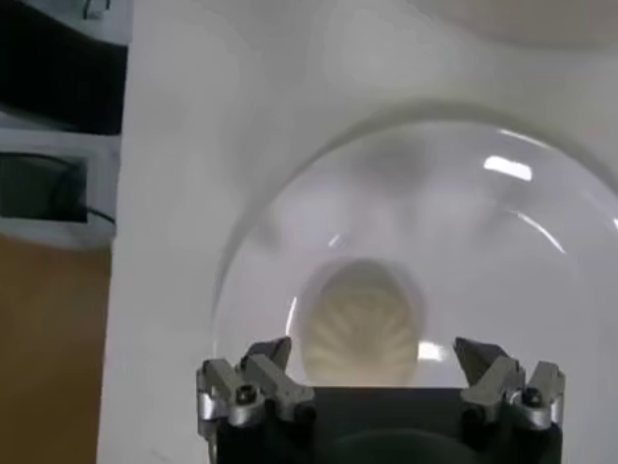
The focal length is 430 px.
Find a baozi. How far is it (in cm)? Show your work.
Location: (361, 323)
Edges: (302, 324), (419, 324)
Size in the image = 419 - 302 = 117 px
True size: about 7.8 cm
Distance = focal length * true size / size in the image = 430 * 7.8 / 117 = 28.7 cm
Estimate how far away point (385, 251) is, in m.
0.288
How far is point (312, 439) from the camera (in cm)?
13.9
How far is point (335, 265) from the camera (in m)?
0.286
